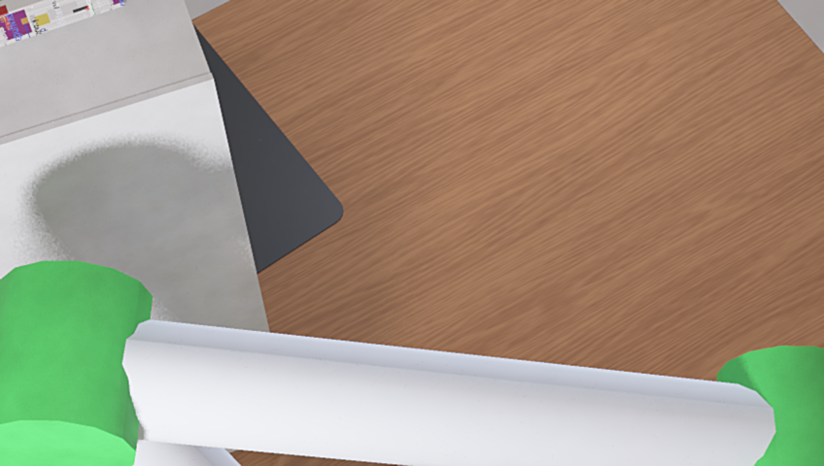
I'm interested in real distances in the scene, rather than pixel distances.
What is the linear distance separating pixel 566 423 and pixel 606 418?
0.096ft

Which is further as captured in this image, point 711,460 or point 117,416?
point 711,460

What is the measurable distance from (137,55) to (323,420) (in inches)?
11.53

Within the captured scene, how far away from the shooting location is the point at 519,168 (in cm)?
201.2

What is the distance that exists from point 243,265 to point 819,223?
712 mm

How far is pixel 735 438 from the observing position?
1319 millimetres

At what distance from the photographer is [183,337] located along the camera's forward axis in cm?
124.4

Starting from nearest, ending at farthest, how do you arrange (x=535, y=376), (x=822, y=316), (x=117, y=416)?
(x=117, y=416) < (x=535, y=376) < (x=822, y=316)

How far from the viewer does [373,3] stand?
212.2 centimetres

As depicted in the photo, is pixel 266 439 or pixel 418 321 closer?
pixel 266 439

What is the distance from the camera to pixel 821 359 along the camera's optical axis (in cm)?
135.1

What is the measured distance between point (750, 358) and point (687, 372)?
1.748ft

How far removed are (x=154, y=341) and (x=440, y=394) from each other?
19.7 centimetres

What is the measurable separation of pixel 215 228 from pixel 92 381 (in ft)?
0.995

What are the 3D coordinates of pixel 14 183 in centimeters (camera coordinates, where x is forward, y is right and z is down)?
(132.8, -28.4, -3.6)

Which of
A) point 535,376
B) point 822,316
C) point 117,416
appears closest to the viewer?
point 117,416

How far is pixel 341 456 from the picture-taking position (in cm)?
128.2

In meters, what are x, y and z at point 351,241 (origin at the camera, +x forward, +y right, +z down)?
(1.975, -0.064, 0.009)

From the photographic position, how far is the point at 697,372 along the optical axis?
6.205 feet

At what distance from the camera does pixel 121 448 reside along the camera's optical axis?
3.980 ft

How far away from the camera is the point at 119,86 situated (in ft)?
4.278

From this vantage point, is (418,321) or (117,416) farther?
(418,321)

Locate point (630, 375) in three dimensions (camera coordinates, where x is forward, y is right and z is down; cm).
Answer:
(133.4, 15.6, 10.2)
